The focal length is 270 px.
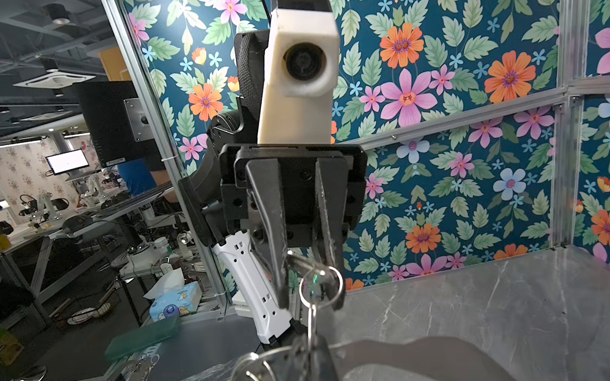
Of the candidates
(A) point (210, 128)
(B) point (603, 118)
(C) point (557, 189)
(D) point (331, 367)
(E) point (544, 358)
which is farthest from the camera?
(C) point (557, 189)

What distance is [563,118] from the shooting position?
2.204 feet

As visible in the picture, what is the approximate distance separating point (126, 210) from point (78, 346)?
2213 millimetres

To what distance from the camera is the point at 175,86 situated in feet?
2.273

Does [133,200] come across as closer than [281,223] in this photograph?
No

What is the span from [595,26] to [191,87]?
936mm

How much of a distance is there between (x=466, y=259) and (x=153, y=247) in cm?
122.4

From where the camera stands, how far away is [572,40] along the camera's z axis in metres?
0.620

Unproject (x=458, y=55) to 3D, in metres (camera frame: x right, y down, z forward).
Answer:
(0.378, -0.311, 0.663)

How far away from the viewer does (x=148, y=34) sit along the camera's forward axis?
0.658 m

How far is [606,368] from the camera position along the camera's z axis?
0.436m

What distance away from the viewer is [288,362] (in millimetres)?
80

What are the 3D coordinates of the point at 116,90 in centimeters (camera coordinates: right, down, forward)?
(-51.4, -25.6, 74.6)

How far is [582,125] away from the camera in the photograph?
65.1 cm

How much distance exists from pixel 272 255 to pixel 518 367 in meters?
0.597

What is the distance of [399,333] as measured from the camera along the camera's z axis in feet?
1.984

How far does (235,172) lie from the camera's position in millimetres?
173

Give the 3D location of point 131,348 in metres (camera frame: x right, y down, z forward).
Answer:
(-0.493, 0.421, 0.759)

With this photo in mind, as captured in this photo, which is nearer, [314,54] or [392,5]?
[314,54]

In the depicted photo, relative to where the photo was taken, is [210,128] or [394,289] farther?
[394,289]

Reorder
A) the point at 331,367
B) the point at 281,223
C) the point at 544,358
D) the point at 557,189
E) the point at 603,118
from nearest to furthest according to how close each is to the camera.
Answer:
the point at 331,367, the point at 281,223, the point at 544,358, the point at 603,118, the point at 557,189

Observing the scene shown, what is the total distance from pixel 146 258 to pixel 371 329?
39.63 inches

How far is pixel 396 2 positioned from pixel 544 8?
34.5 cm
